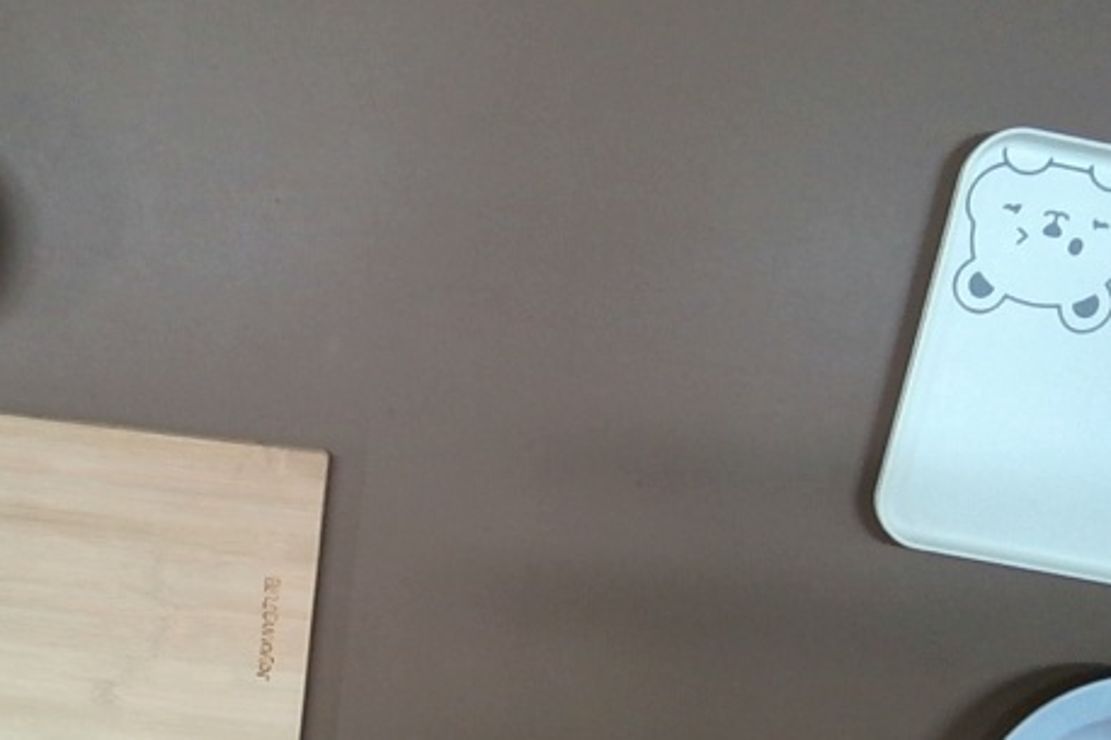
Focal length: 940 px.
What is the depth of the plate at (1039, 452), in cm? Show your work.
Physical size ≈ 26.7 cm
Edge pixels: (1030, 566), (1106, 143)
Apparent size = √((1106 − 1030)² + (566 − 143)²) = 430 px
Distance from the camera = focal length × physical size / apparent size = 940 × 26.7 / 430 = 58.4 cm
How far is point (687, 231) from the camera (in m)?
0.583
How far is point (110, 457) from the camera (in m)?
0.592
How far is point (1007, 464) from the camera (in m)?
0.600
